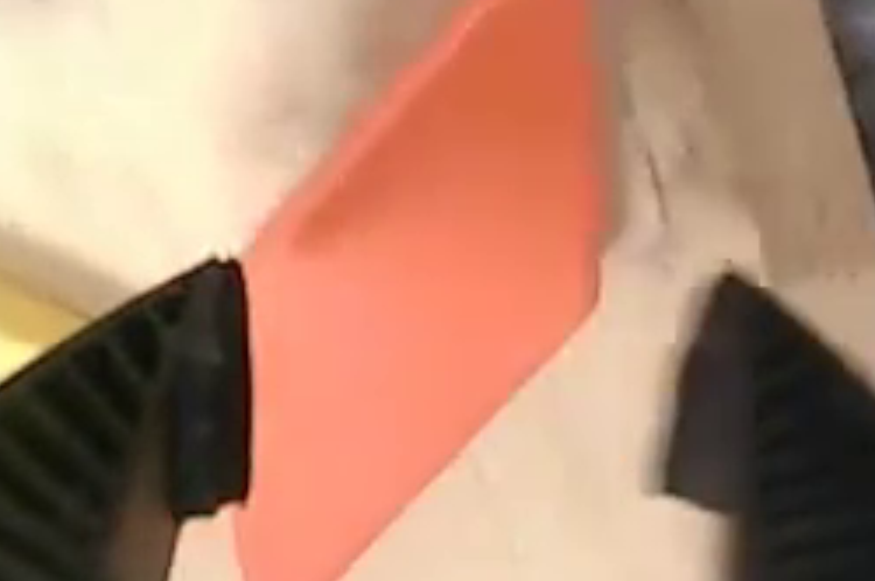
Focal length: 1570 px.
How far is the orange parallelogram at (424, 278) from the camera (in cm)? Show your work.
Actual size ≈ 2.6 cm
Edges: (309, 178), (534, 373)
Size in the image = √((534 − 309)² + (373 − 178)²) = 298 px
Depth = focal length × actual size ÷ size in the image = 1570 × 2.6 ÷ 298 = 13.7 cm
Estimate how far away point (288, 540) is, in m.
0.14
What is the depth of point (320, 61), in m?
0.14
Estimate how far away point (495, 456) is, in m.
0.15
